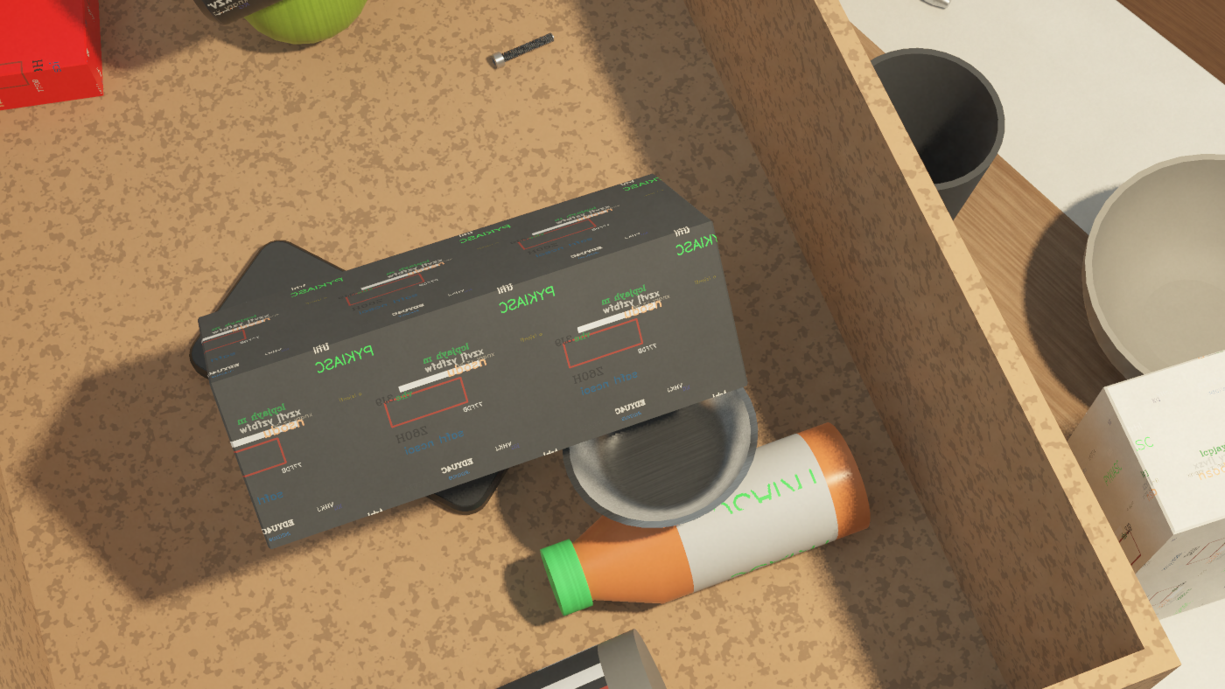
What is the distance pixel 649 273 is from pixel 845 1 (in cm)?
29.2

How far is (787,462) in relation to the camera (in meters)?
0.72

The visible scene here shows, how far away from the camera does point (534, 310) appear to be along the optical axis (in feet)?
2.11

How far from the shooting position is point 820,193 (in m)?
0.76

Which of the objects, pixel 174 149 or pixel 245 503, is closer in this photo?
pixel 245 503

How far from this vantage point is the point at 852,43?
2.188ft

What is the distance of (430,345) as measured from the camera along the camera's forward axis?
63.6 cm

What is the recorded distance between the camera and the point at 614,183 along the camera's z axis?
83.3 centimetres

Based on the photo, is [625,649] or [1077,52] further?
[1077,52]

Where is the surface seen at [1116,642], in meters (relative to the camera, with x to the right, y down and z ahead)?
(0.174, 0.103, 0.593)

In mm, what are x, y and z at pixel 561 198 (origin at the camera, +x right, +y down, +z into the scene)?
(-25, -71, 829)

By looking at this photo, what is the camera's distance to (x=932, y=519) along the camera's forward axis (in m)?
0.76

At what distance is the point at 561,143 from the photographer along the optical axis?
2.762 feet

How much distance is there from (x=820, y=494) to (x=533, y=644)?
14.1 cm

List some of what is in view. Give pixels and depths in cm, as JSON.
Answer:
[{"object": "bolt", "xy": [521, 50], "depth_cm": 85.7}, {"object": "bottle", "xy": [726, 541], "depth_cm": 71.3}]

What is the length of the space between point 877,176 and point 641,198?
0.10m

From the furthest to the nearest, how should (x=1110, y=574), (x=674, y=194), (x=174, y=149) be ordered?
(x=174, y=149) → (x=674, y=194) → (x=1110, y=574)

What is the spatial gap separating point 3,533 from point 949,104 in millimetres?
457
